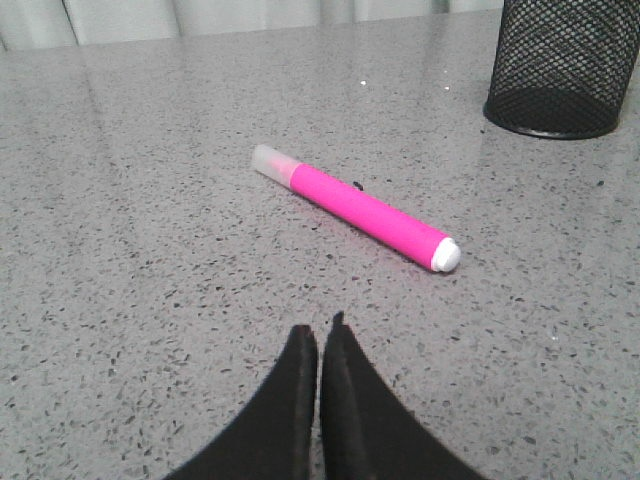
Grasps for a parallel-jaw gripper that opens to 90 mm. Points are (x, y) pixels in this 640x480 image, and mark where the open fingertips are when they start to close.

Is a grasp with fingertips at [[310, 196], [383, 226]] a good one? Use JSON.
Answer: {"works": false, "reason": "too_narrow"}

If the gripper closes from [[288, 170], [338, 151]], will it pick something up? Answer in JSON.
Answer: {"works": false, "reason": "finger_hits_object"}

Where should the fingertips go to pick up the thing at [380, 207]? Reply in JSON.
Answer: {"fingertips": [[311, 229], [370, 190]]}

